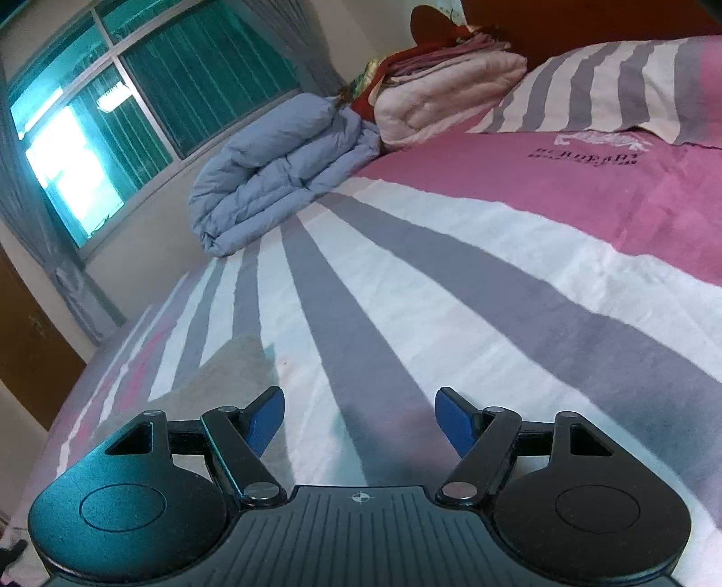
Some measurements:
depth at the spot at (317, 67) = 52.0 in
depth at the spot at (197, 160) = 55.6 in
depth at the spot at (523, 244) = 8.9 in
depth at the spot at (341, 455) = 6.7 in
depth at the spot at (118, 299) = 58.0 in
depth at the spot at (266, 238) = 28.5 in
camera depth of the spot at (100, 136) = 47.1 in
